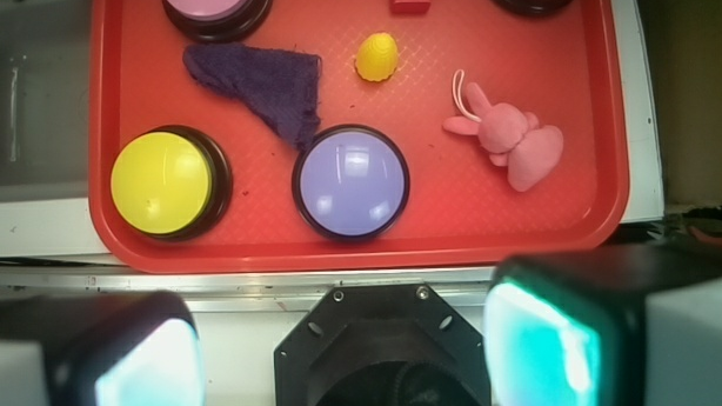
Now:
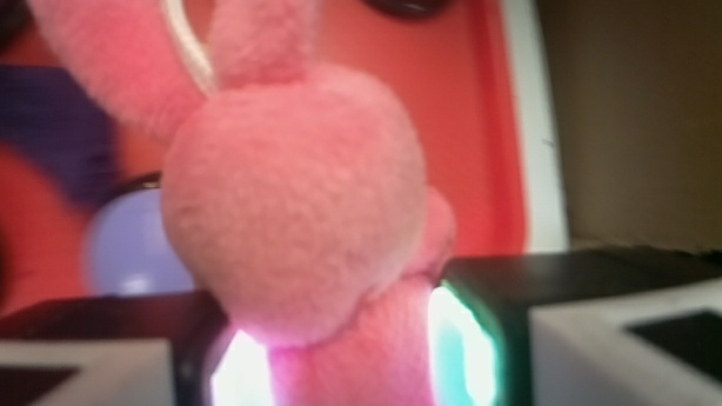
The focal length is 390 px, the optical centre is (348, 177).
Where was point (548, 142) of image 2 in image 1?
[648, 119]
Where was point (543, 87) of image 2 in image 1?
[646, 74]
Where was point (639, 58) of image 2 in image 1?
out of view
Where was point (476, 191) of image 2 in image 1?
[585, 156]
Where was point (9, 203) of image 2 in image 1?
[242, 143]
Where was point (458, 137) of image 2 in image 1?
[571, 111]
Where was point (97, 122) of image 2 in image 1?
[308, 89]
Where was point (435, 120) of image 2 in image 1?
[553, 97]
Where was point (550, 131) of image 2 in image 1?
[651, 111]
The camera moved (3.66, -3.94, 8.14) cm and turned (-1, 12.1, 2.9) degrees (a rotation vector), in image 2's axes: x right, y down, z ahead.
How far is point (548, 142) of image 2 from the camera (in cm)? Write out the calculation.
Same point in image 1: (648, 119)
Lens distortion: too large to triangulate
Depth ≈ 26.8 cm
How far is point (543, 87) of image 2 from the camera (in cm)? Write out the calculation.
Same point in image 1: (646, 74)
Lens distortion: too large to triangulate
Depth ≈ 26.6 cm
